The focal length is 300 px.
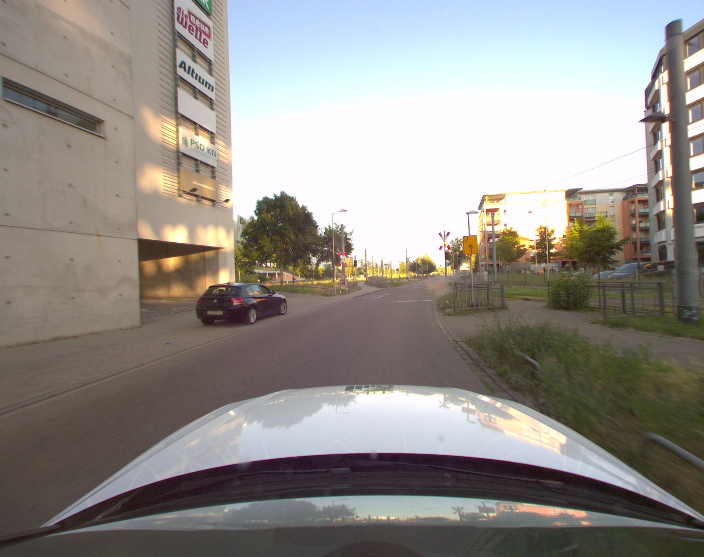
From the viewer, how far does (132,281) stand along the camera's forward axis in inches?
392

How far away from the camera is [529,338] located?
15.1 feet

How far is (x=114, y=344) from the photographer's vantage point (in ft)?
25.3

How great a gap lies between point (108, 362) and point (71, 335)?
3768 mm

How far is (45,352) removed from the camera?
23.1ft

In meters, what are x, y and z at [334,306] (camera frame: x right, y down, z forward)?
(-1.03, 1.61, 17.97)

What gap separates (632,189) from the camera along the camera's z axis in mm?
58430

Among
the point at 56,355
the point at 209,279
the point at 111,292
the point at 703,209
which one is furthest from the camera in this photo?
the point at 703,209

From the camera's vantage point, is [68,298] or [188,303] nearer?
[68,298]

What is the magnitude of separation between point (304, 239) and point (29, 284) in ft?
87.2

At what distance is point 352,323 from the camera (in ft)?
33.1

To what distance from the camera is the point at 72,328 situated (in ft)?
27.7

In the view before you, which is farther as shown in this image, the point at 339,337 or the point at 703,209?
the point at 703,209

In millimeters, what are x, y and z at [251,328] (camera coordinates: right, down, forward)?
(-3240, 1605, 9904)

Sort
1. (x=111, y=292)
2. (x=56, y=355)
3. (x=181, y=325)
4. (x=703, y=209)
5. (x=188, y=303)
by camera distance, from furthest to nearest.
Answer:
(x=703, y=209) → (x=188, y=303) → (x=181, y=325) → (x=111, y=292) → (x=56, y=355)

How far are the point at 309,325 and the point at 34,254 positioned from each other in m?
7.19

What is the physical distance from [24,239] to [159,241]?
34.2 ft

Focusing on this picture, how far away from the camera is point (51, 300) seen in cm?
805

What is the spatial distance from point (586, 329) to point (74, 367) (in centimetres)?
1079

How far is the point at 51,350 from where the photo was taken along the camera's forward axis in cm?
730

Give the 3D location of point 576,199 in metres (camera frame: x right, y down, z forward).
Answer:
(44.99, -15.54, 57.32)

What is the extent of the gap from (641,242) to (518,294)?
60122 millimetres

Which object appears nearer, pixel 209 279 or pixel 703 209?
pixel 209 279
